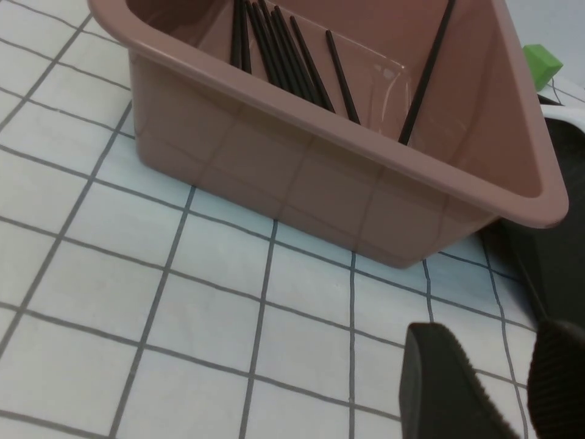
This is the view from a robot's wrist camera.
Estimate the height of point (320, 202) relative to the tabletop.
Its height is 3.0 centimeters.

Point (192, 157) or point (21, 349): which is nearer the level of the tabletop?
Point (21, 349) is lower.

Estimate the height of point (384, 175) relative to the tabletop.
It's 6.6 centimeters up.

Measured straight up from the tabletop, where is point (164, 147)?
It's 2.2 centimeters up.

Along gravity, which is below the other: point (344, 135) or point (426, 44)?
Point (426, 44) is lower.

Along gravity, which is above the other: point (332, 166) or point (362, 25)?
Point (332, 166) is higher.

